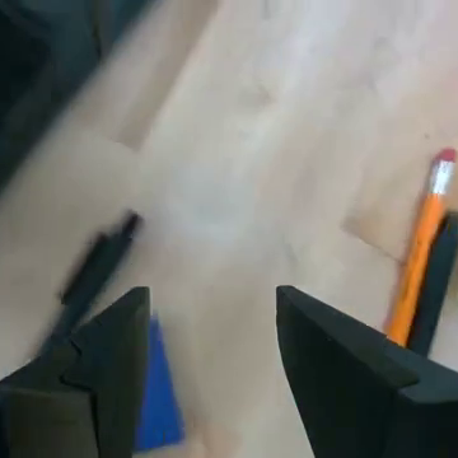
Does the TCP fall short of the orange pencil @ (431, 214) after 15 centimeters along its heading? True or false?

false

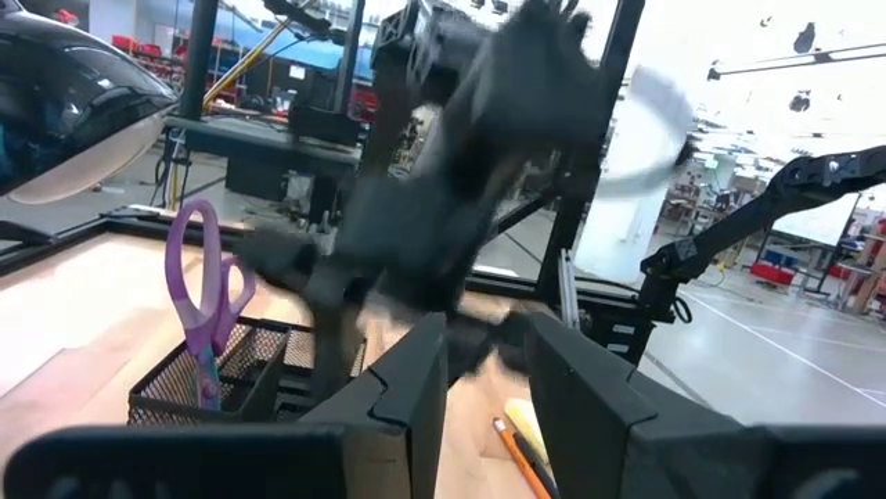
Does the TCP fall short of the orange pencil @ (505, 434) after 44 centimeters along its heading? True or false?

false

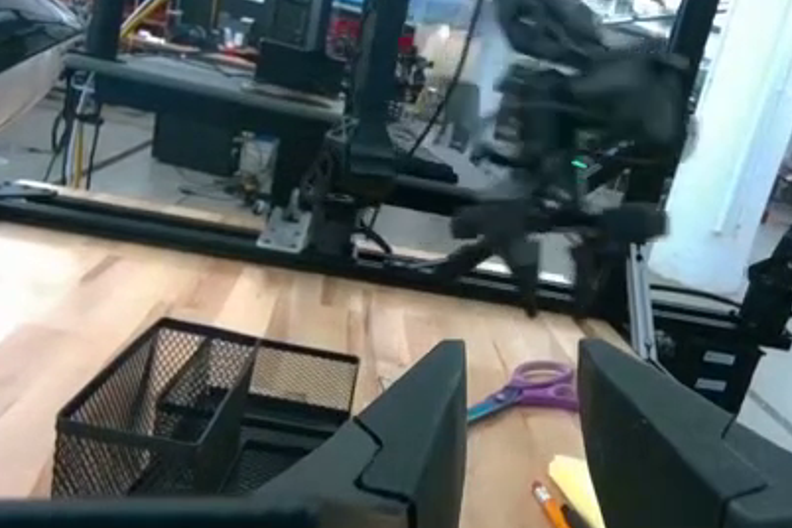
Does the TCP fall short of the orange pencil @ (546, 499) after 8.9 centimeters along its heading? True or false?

true

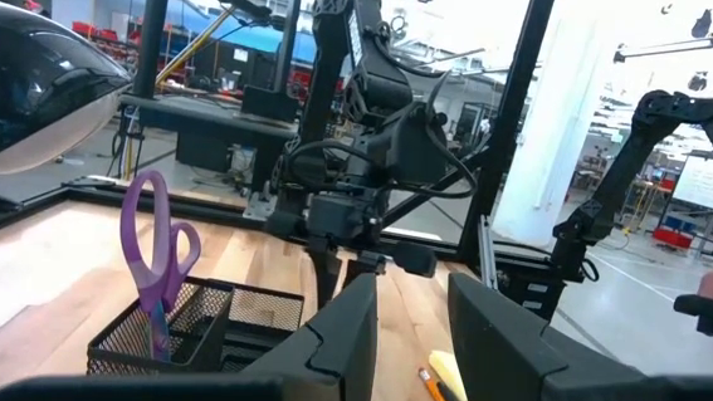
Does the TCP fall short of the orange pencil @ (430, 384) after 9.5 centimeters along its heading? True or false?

true

